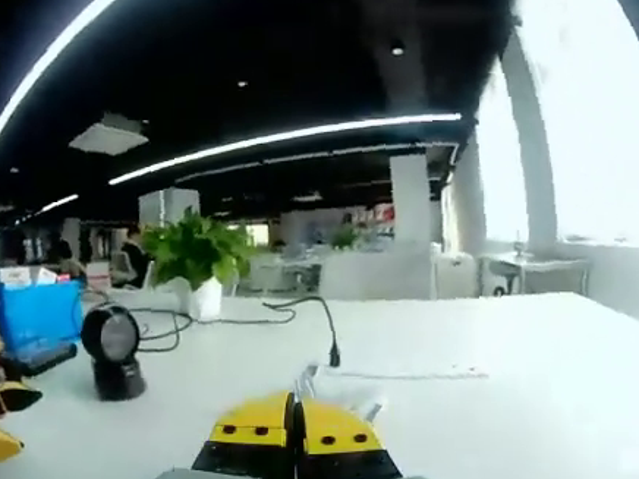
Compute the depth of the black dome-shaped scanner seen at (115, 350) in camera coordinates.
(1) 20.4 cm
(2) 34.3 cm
2
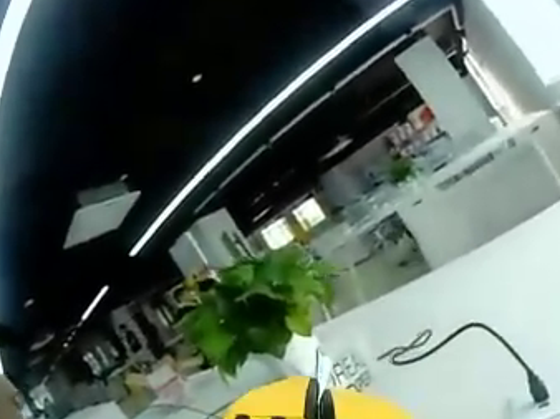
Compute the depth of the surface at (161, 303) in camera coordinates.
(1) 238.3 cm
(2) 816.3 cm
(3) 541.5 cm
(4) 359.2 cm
3
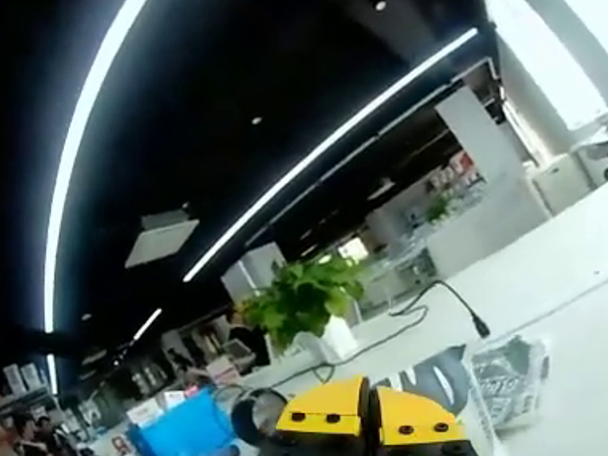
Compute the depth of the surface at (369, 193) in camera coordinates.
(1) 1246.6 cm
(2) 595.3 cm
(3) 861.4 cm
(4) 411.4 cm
2
